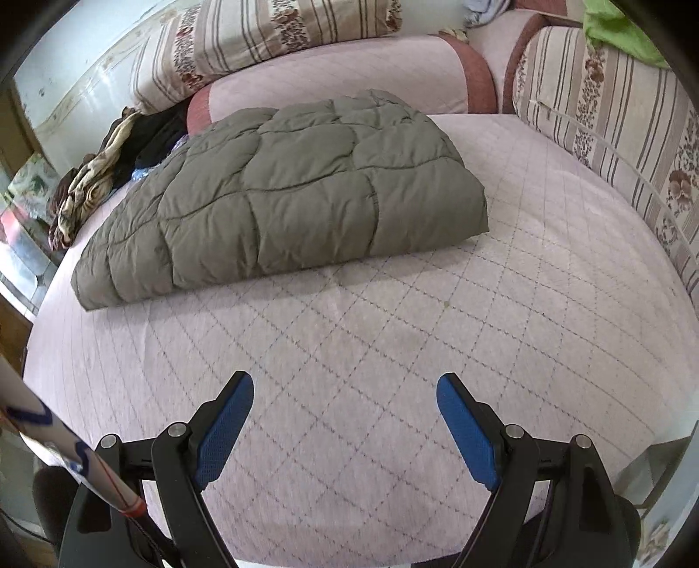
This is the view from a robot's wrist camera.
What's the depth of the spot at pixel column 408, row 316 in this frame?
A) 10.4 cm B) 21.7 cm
B
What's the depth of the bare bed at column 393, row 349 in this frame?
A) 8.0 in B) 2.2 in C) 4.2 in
A
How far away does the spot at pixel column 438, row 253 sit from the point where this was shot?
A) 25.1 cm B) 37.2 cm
A
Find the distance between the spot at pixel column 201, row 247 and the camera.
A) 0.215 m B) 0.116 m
A
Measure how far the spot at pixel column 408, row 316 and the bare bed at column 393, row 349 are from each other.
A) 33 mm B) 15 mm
A
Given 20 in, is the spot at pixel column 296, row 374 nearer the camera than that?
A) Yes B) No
A
